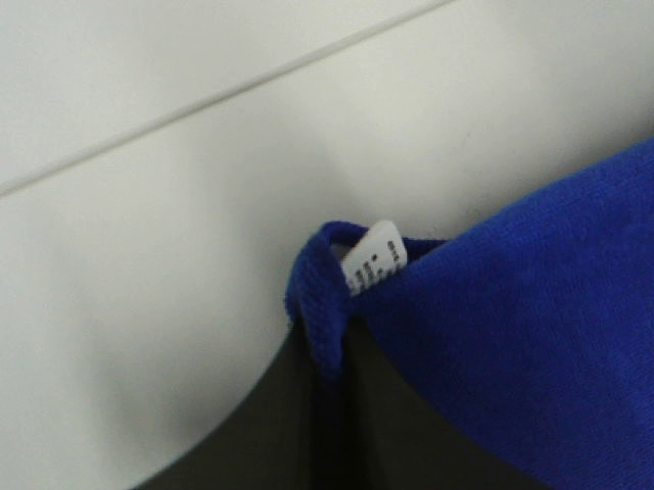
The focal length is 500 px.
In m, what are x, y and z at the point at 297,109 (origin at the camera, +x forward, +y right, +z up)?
(0.216, -0.012, 0.048)

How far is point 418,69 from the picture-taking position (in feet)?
0.73

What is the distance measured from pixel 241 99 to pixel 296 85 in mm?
25

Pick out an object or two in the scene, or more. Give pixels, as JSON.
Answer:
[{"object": "small white tag", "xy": [372, 257]}, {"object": "towel", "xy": [531, 328]}]

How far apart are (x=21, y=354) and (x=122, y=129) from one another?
9.4 cm

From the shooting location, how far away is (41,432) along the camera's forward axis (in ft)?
0.58

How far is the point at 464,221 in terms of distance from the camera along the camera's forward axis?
0.674 ft

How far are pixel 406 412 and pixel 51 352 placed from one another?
6.14 inches

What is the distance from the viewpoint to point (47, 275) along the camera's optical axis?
193 mm

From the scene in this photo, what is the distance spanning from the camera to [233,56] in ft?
0.72

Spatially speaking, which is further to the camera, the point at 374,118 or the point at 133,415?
the point at 374,118

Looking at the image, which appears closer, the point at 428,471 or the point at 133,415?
the point at 428,471

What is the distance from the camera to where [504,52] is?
22.7 centimetres

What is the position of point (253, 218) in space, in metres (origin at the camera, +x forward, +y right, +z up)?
(0.202, -0.029, 0.002)

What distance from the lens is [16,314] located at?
18.8cm

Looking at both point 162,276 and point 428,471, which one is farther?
point 162,276

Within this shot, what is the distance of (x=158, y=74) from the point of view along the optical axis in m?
0.22
